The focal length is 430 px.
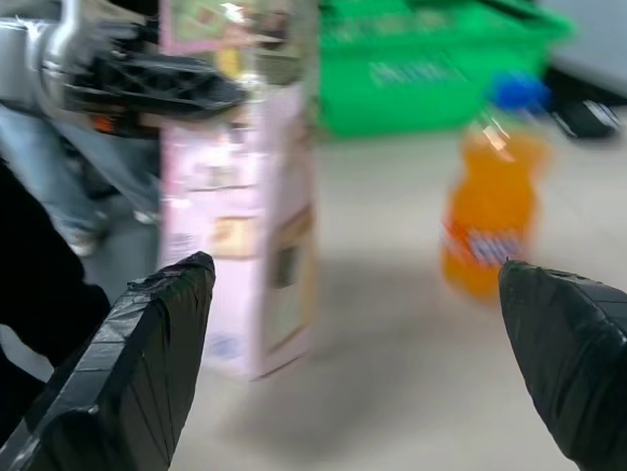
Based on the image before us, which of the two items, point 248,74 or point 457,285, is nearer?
point 248,74

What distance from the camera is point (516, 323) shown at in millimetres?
93

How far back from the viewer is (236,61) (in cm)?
19.8

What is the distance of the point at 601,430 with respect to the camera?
2.60 inches

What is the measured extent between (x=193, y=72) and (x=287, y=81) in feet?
0.15

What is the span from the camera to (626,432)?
61mm

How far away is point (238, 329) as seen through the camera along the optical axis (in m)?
0.22

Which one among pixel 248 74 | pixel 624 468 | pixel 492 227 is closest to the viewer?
pixel 624 468

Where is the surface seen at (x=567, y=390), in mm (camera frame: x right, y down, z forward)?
(45, 27, 74)

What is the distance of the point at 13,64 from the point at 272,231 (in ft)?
0.63

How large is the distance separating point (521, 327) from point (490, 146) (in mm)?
201

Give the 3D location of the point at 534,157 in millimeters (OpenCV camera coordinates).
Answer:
(140, -49, 267)

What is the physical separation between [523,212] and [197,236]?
0.685ft

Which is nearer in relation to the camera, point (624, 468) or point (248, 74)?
point (624, 468)

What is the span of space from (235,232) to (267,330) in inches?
2.19

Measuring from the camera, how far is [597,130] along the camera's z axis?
499 millimetres

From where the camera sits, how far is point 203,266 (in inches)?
3.91

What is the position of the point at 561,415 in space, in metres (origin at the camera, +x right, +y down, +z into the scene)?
(0.045, 0.033, 0.076)

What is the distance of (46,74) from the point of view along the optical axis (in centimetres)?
23.0

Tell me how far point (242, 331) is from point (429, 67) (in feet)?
1.45

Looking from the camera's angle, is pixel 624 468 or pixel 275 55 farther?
pixel 275 55

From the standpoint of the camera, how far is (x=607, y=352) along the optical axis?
64 mm

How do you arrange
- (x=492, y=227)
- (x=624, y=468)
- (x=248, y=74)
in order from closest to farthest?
(x=624, y=468) → (x=248, y=74) → (x=492, y=227)
